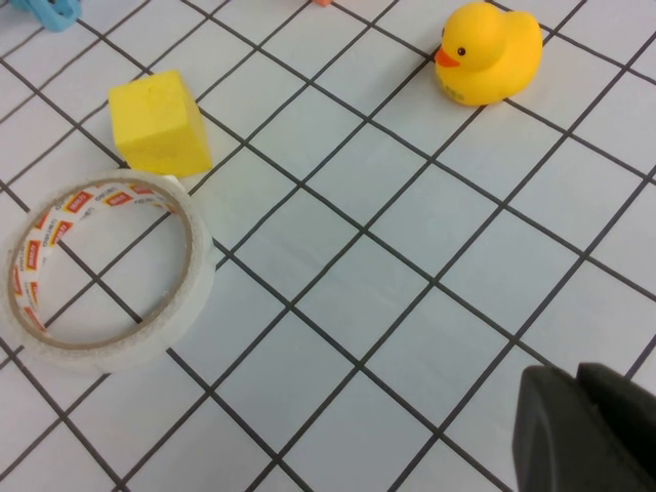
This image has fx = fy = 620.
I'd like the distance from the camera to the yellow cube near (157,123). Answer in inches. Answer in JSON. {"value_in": 10.8}
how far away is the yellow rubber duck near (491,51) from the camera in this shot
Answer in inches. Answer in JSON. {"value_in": 10.6}
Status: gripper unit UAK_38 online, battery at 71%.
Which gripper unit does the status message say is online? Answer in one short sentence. The gripper unit online is UAK_38.
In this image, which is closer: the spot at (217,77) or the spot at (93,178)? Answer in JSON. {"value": "spot at (93,178)"}
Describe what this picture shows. A yellow rubber duck, a yellow cube and a roll of tape sit on a white tiled surface with dark lines, with a dark gripper part at the lower right and bits of other objects at the top edge.
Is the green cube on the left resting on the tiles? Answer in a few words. The cube is yellow, not green.
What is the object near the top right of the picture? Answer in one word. Duck
